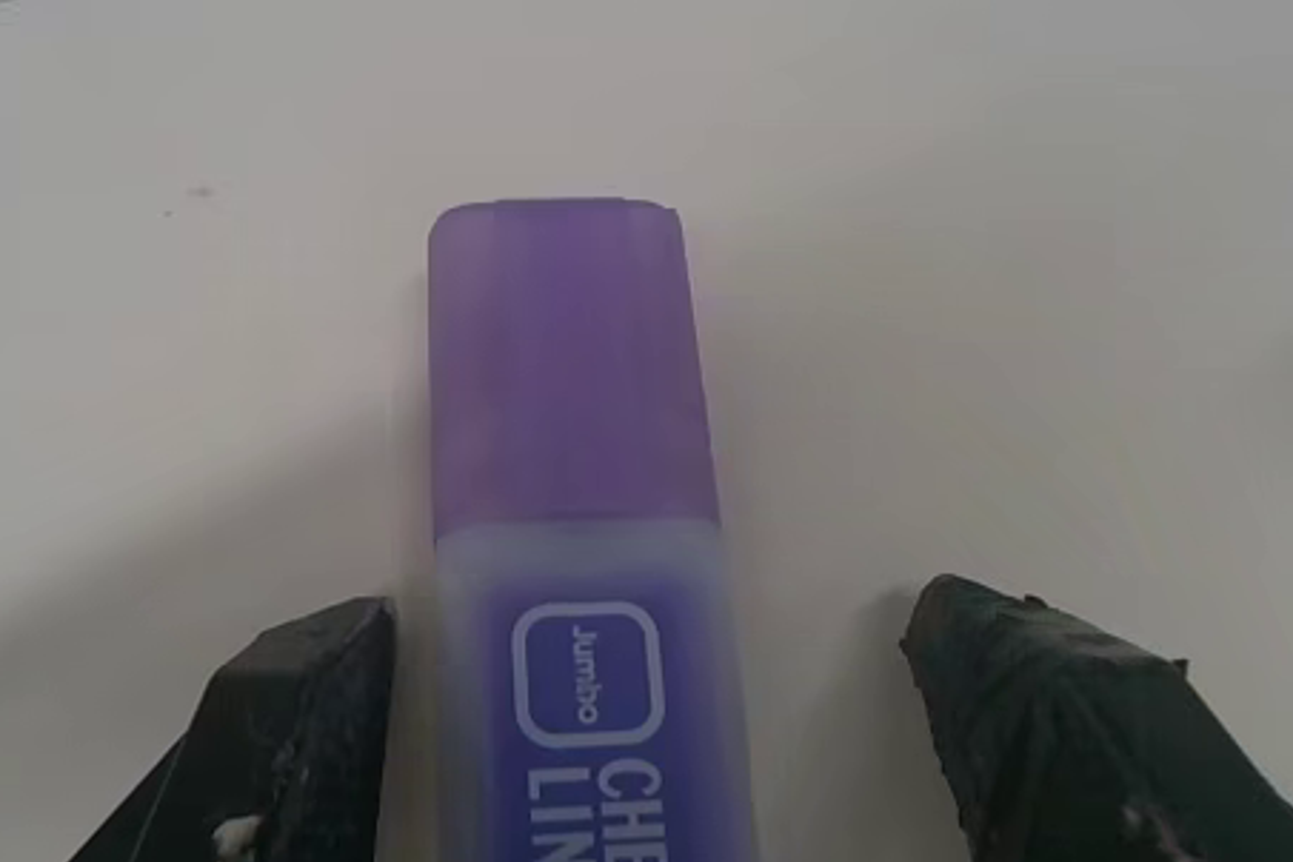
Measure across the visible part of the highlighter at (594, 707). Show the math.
Physical size ~ 2.5 cm
Endpoints: (439, 713), (744, 703)
Size in the image = sqrt((744 - 439)**2 + (713 - 703)**2) = 305 px
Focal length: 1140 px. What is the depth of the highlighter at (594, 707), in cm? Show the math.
Distance from the camera = focal length * physical size / size in the image = 1140 * 2.5 / 305 = 9.3 cm
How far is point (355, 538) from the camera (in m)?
0.11
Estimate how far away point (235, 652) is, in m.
0.11
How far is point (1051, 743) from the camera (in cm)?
7.6
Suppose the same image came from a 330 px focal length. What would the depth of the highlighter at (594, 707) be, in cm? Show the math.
Distance from the camera = focal length * physical size / size in the image = 330 * 2.5 / 305 = 2.7 cm
